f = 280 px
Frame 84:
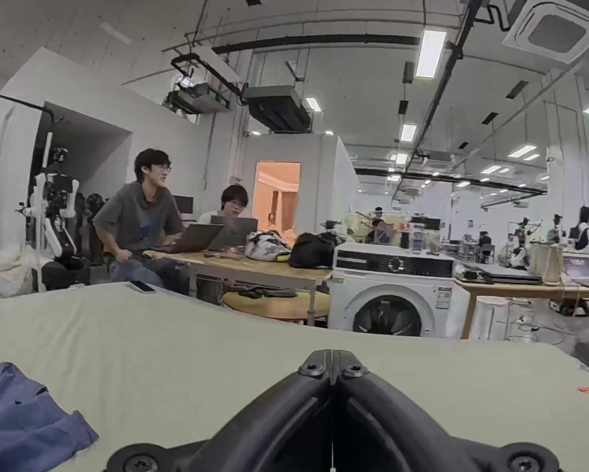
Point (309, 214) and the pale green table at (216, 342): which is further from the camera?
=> Point (309, 214).
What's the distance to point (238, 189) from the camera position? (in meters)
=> Approximately 2.04 metres.
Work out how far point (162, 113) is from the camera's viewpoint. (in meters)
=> Approximately 5.06 metres.
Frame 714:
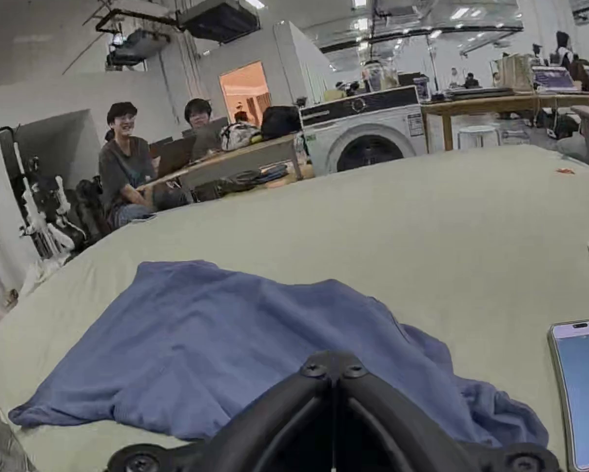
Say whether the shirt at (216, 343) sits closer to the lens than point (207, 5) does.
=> Yes.
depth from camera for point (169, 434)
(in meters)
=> Approximately 0.21 metres.
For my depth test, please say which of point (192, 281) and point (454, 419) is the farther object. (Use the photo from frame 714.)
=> Point (192, 281).
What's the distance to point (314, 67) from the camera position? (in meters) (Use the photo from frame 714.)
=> Approximately 6.37 metres.
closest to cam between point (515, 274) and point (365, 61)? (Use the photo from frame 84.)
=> Point (515, 274).
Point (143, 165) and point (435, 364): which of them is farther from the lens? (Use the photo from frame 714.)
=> Point (143, 165).
